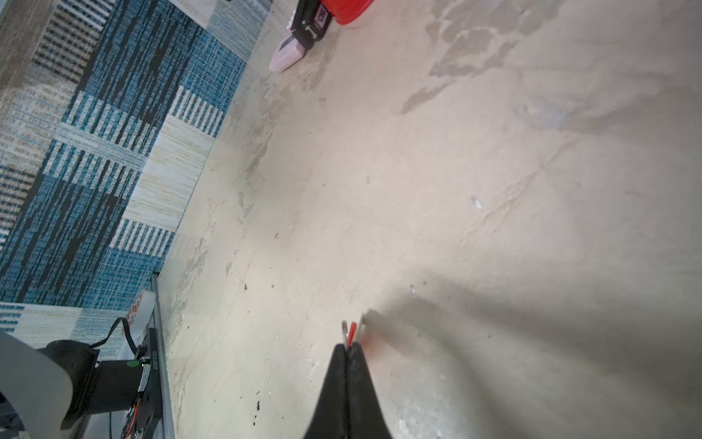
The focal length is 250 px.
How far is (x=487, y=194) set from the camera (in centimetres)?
12.1

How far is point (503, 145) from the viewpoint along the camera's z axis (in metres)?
0.12

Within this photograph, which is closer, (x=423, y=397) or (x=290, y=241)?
(x=423, y=397)

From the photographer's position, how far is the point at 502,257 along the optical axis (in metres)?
0.11

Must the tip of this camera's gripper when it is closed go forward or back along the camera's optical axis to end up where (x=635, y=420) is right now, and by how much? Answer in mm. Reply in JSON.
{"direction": "back", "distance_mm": 22}

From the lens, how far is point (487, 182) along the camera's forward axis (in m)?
0.12

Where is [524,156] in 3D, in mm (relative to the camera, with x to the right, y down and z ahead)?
(82, -26, 114)

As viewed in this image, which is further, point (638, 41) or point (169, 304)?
point (169, 304)

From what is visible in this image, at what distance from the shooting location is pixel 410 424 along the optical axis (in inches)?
4.50

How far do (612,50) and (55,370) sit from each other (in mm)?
571

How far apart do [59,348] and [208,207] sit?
254 mm

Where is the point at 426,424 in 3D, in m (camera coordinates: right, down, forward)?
(0.035, 0.087, 0.110)

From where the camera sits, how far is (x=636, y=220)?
84 millimetres

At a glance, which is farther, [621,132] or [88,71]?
[88,71]

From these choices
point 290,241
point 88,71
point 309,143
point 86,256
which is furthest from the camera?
point 86,256

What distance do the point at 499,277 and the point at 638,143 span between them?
6.6cm

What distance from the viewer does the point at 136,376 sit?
1.205 ft

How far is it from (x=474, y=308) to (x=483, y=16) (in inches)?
6.45

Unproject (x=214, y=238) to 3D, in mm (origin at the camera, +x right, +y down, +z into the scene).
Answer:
(-206, 32, 383)

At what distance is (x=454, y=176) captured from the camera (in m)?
0.14

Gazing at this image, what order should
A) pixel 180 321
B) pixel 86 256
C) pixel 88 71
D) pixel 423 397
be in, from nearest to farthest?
1. pixel 423 397
2. pixel 180 321
3. pixel 88 71
4. pixel 86 256

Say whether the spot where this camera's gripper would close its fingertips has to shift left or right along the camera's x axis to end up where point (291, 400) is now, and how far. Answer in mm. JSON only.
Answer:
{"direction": "left", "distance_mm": 38}

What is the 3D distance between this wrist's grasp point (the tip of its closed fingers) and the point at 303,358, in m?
0.10

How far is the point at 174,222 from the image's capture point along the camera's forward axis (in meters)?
0.64

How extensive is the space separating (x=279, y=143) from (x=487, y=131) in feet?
0.82

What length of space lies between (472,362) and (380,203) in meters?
0.10

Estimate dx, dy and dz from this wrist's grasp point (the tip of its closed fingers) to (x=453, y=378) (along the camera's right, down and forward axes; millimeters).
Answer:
(47, 16, 13)
